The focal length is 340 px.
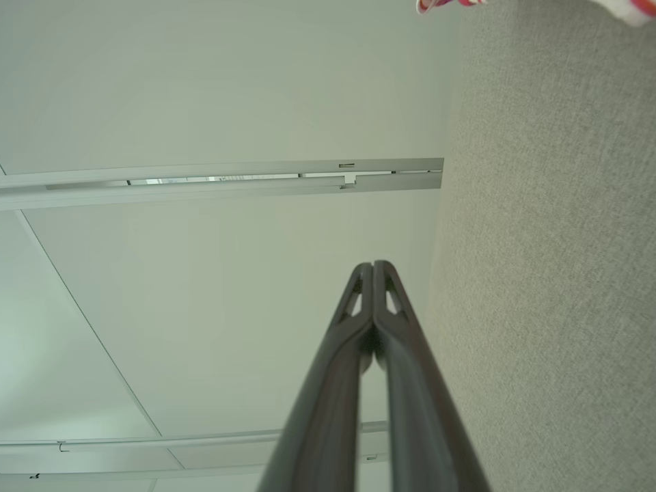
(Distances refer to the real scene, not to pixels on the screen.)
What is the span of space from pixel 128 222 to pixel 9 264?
1.049 feet

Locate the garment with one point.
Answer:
(637,9)

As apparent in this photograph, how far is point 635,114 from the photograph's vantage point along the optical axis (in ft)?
0.416

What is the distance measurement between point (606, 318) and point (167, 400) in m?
1.208

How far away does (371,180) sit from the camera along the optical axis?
2.495 feet

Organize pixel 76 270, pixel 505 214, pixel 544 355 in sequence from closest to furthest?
1. pixel 544 355
2. pixel 505 214
3. pixel 76 270

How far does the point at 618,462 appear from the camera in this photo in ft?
0.478

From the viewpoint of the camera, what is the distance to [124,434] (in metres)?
1.159

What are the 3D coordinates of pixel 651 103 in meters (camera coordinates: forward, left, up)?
(0.119, -0.130, 0.058)

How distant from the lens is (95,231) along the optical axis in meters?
0.804

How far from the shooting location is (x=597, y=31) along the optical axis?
0.470 ft

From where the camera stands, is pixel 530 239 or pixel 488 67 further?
pixel 488 67

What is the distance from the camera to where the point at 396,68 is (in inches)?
25.49

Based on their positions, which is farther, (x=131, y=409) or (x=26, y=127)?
(x=131, y=409)

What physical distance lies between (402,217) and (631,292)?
0.674 metres

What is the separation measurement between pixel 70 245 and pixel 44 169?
0.176 m

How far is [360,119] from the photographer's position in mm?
703

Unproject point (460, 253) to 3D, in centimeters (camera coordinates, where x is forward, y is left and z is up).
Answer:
(34.0, -13.8, -0.8)
